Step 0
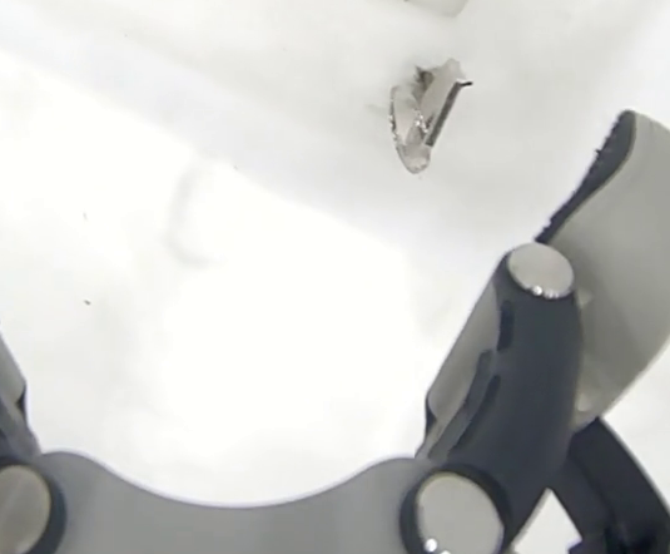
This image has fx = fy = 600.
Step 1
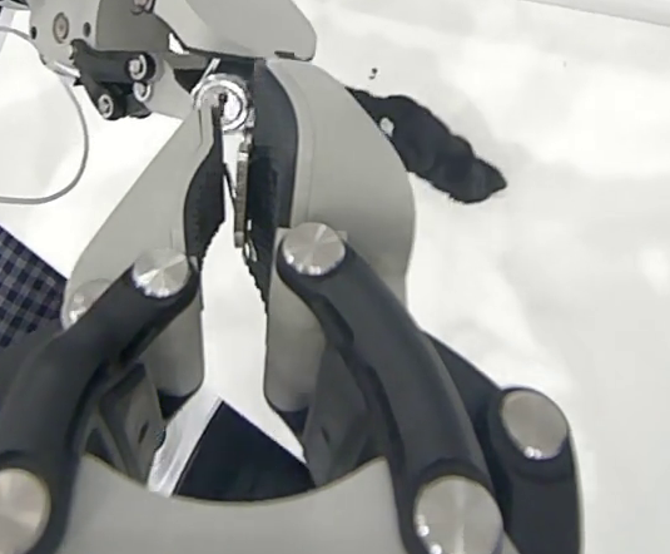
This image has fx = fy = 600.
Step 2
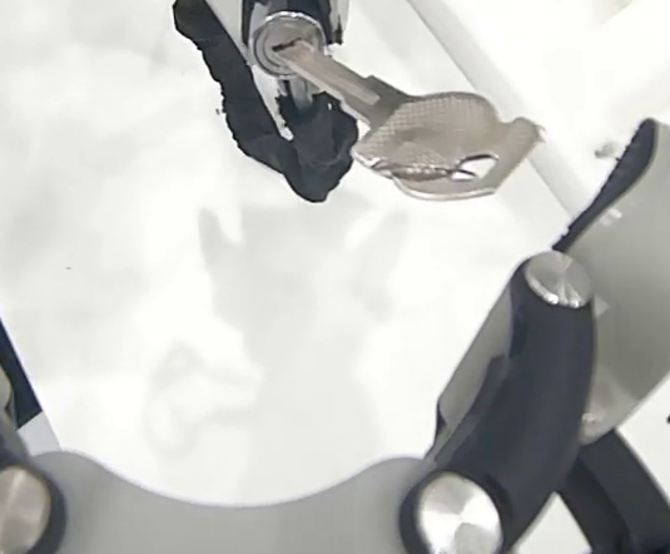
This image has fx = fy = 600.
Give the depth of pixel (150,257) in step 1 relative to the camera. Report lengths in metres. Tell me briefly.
Its depth is about 0.09 m.

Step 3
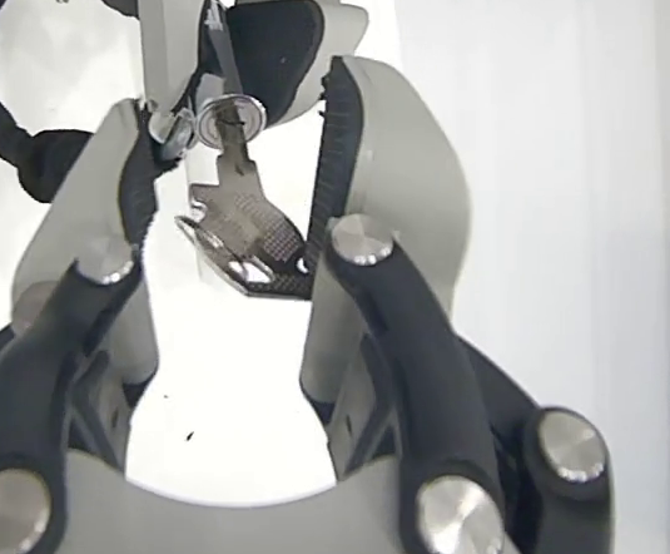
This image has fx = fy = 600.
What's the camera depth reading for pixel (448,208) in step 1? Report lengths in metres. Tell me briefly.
The camera is 0.44 m from pixel (448,208) in step 1.

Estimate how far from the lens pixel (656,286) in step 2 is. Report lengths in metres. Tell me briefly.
The depth is 0.08 m.

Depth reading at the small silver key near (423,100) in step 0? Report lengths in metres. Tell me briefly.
It's about 0.15 m away.

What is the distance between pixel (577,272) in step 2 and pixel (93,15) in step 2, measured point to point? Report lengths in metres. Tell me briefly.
It comes to 0.43 m.

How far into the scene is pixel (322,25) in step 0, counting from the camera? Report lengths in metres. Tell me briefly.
It's 0.15 m away.

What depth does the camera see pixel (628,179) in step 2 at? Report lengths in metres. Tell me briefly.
0.09 m from the camera.

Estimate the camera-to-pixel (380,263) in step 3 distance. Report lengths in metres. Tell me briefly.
Depth: 0.09 m.

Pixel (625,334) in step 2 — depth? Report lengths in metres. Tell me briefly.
Approximately 0.08 m.

